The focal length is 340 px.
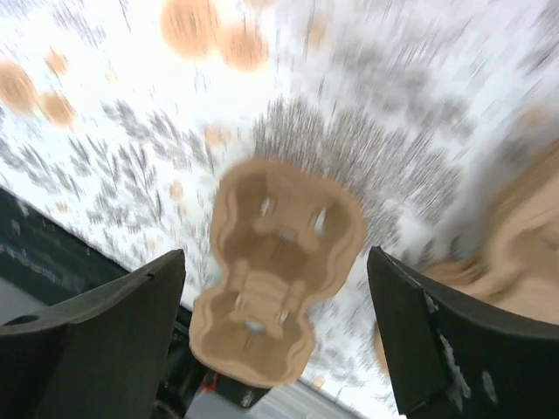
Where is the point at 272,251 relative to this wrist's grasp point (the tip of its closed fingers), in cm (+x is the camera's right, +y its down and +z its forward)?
(-0.4, 1.2, 13.1)

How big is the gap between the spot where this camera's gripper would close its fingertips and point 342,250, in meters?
0.098

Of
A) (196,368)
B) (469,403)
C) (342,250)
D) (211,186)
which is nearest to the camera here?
(469,403)

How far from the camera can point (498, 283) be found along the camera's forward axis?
20.2 cm

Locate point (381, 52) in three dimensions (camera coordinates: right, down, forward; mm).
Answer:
(65, -102, 217)

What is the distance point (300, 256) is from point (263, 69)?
146 millimetres

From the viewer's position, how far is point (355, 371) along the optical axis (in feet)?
1.122

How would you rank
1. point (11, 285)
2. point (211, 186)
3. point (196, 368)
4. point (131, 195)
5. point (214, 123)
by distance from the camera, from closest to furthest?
point (214, 123), point (211, 186), point (131, 195), point (196, 368), point (11, 285)

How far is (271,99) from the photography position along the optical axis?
0.804 feet

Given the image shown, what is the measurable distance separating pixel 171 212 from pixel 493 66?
26.3 cm

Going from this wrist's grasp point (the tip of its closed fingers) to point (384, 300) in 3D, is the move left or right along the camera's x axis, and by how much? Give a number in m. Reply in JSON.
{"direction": "right", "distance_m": 0.040}

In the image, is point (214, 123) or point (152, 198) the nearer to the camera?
point (214, 123)

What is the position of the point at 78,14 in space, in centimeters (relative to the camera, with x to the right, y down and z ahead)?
(-14.7, -14.5, 24.8)

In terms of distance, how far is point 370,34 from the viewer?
0.702 ft

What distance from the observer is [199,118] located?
0.861ft

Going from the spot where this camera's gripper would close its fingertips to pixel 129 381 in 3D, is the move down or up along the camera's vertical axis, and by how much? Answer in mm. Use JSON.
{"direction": "down", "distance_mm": 28}

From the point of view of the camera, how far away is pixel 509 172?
0.231m

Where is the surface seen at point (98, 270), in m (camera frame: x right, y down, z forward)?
(-0.193, 0.060, 0.362)

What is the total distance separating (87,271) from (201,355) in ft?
0.527

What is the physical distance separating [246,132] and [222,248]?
89 millimetres

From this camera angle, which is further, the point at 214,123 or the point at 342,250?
the point at 214,123

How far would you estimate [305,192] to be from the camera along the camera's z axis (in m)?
0.226

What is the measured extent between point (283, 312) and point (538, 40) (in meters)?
0.246

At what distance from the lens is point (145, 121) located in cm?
27.3

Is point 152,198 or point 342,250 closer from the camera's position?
point 342,250

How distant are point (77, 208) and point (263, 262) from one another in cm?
19.6

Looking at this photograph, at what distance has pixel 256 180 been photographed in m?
0.246
